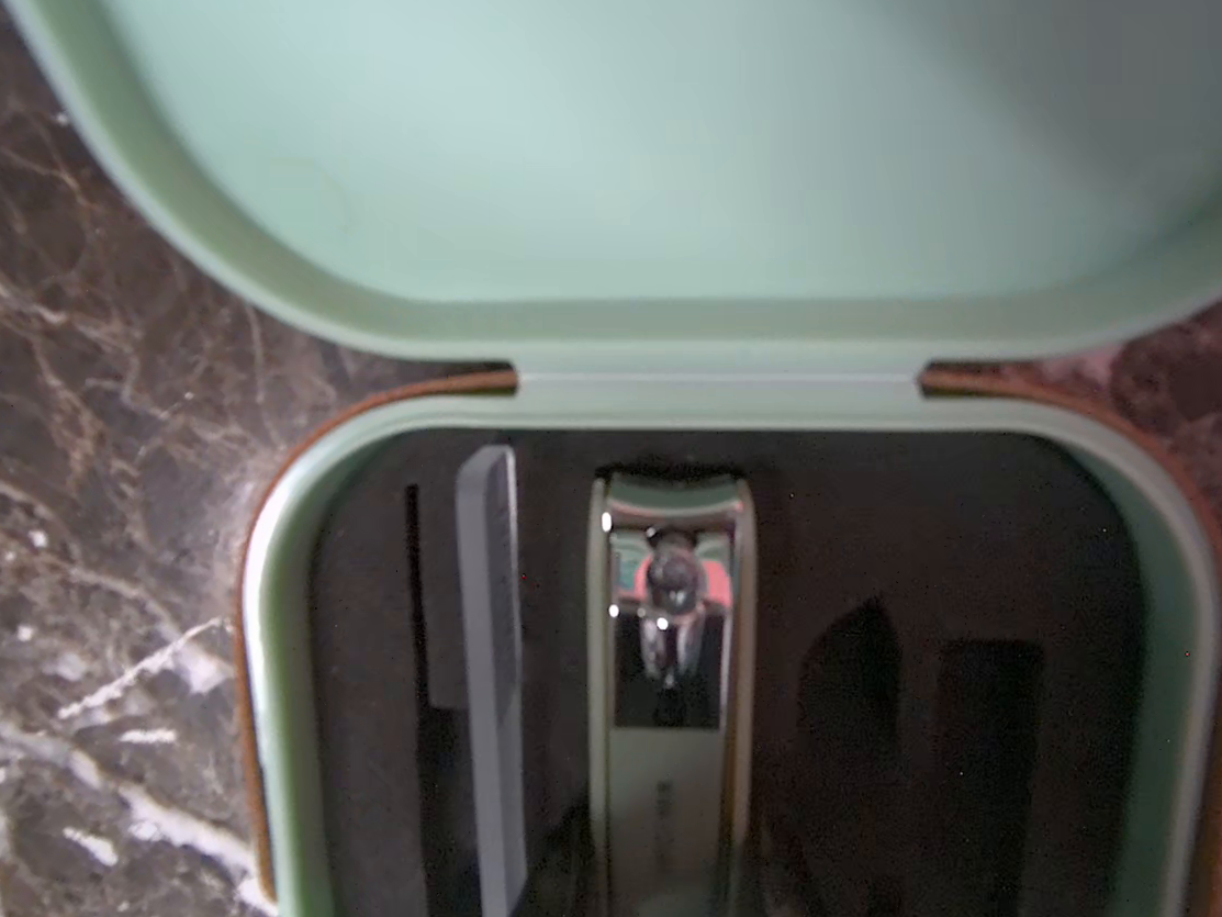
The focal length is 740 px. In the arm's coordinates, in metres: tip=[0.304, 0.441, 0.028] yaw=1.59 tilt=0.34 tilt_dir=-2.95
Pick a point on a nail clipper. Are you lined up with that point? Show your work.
Nail clipper: pixel (668, 796)
Going straight down, the gripper lands at: (660, 866)
Gap right in the picture ≈ 0.001 m
Gap up in the picture ≈ 0.015 m
Picture right, in the arm's axes = (cos(yaw), sin(yaw)) = (cos(1.59), sin(1.59)) = (-0.019, 1.000)
Picture up, in the arm's axes = (-sin(yaw), cos(yaw)) = (-1.000, -0.019)
Move = gap right * picture right + gap up * picture up = 0.001 * (-0.019, 1.000) + 0.015 * (-1.000, -0.019) = (-0.015, 0.001) m
Target = tip + move = (0.304, 0.441) + (-0.015, 0.001) = (0.289, 0.442) m
Distance to move = sqrt((-0.015)^2 + 0.001^2) = 0.015 m
Lined up (within 0.02 m)? 0.015 < 0.02, so yes
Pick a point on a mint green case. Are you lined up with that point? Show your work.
Mint green case: pixel (1175, 680)
Going straight down, the gripper lands at: (660, 866)
Gap right in the picture ≈ 0.063 m
Gap up in the picture ≈ 0.025 m
Picture right, in the arm's axes = (cos(yaw), sin(yaw)) = (cos(1.59), sin(1.59)) = (-0.019, 1.000)
Picture up, in the arm's axes = (-sin(yaw), cos(yaw)) = (-1.000, -0.019)
Move = gap right * picture right + gap up * picture up = 0.063 * (-0.019, 1.000) + 0.025 * (-1.000, -0.019) = (-0.026, 0.063) m
Target = tip + move = (0.304, 0.441) + (-0.026, 0.063) = (0.278, 0.504) m
Distance to move = sqrt((-0.026)^2 + 0.063^2) = 0.068 m
Lined up (within 0.02 m)? 0.068 >= 0.02, so no
